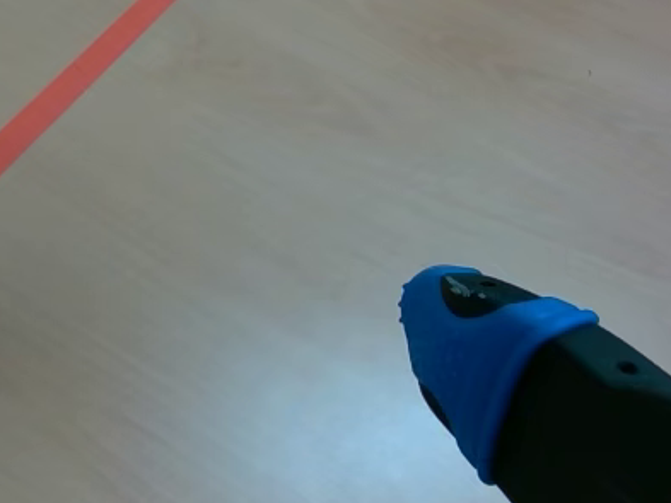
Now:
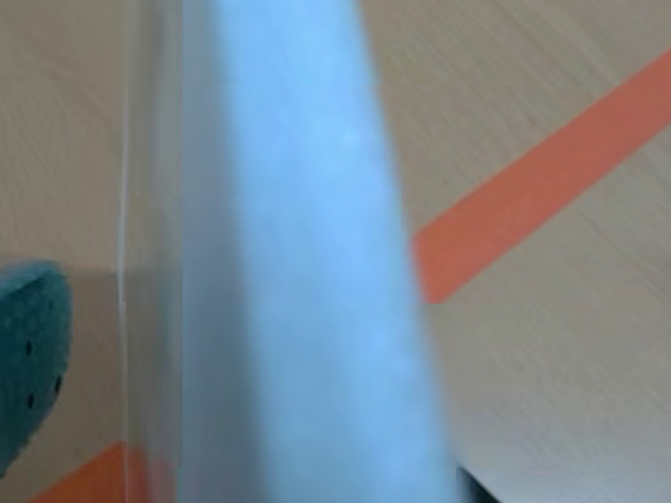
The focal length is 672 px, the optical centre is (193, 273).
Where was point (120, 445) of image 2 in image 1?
out of view
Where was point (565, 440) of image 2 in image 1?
[139, 145]
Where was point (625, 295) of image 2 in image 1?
[158, 82]
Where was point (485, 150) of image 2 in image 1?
[79, 38]
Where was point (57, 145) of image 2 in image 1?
out of view
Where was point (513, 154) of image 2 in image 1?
[93, 36]
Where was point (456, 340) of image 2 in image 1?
[80, 120]
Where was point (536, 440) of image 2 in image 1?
[125, 148]
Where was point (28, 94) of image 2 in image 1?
out of view
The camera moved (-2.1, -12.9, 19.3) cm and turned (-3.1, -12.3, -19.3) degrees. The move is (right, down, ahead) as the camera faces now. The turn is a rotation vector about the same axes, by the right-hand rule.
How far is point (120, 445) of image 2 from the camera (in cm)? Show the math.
Same point in image 1: out of view, so can't triangulate
Estimated depth ≈ 16.1 cm
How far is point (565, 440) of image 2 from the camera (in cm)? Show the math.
Same point in image 1: (139, 145)
Lens distortion: small
Corrected for the turn = (139, 145) rotated by (3.1, 12.3, 19.3) degrees = (334, 119)
Parallax in y = 119 − 440 = -321 px
Pixels from centre = 119 − 273 = -154 px
Depth = (focal length × move down − pixels from centre × move ahead) / parallax = (672 × (-12.9) − (-154) × 19.3) / (-321) = (-8668.8 − (-2972.2)) / (-321) = -5696.6 / (-321) = 17.7 cm
